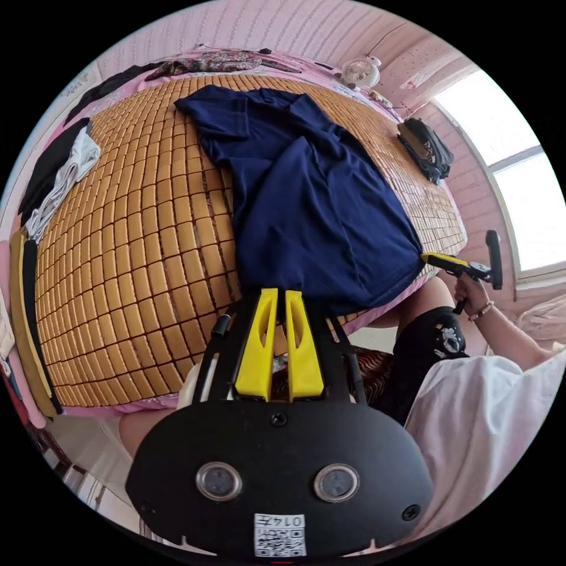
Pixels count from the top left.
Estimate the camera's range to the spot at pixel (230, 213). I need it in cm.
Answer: 19.9 centimetres
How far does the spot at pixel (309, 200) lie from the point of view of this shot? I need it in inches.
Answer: 8.9 inches
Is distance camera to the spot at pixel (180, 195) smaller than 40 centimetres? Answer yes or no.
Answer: Yes
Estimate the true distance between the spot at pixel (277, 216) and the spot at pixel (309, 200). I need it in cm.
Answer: 5.8 centimetres
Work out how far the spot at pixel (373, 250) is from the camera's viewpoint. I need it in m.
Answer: 0.264 metres
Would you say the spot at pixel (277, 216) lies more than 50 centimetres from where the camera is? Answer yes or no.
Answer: No
